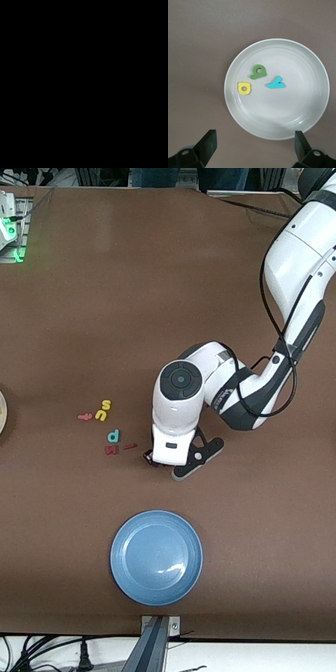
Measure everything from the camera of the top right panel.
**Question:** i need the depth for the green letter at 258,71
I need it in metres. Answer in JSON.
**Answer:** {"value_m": 0.269}

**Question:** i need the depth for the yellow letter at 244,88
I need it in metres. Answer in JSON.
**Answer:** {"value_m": 0.276}

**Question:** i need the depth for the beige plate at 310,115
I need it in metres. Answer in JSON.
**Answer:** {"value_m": 0.273}

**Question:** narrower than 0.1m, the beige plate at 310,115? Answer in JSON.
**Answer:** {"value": false}

